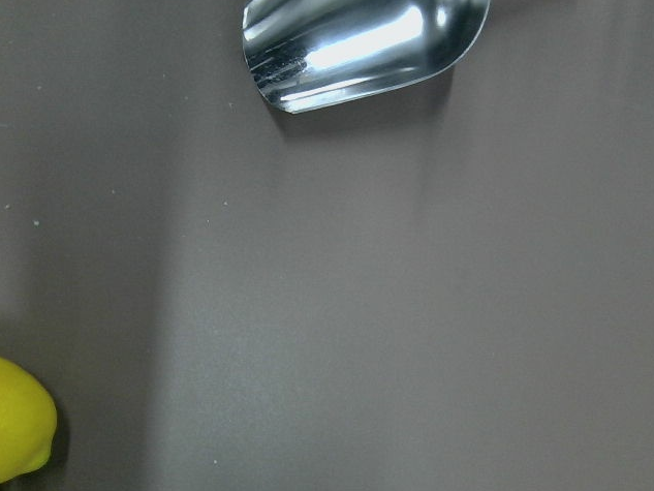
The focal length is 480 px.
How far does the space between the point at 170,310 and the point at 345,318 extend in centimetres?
11.8

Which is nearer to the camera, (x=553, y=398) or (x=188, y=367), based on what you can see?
(x=188, y=367)

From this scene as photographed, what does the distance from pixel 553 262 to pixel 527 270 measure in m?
0.02

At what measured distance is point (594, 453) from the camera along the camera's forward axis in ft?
1.21

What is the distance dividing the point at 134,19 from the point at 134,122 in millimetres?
63

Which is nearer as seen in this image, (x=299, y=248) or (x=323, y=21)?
(x=323, y=21)

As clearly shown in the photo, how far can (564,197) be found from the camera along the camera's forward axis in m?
0.34

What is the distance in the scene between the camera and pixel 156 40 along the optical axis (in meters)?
0.30

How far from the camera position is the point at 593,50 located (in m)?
0.33

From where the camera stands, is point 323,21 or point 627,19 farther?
point 627,19

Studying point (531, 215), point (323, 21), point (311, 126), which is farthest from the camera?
point (531, 215)

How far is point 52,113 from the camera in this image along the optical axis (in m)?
0.30

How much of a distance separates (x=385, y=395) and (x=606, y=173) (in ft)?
0.73

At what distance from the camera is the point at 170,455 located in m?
0.33

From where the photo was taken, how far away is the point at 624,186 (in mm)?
341

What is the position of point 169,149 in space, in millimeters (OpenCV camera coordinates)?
(-101, -62, 306)

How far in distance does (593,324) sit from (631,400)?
0.07 m

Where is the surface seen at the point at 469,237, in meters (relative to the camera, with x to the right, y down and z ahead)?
(0.100, -0.006, 0.334)

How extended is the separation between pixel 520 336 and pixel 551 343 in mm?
25

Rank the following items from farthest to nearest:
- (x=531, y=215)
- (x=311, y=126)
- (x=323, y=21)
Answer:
(x=531, y=215) → (x=311, y=126) → (x=323, y=21)

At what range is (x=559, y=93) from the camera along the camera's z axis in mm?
327

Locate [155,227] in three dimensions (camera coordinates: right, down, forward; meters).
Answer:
(-0.112, -0.011, 0.312)

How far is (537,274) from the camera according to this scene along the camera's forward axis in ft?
1.12
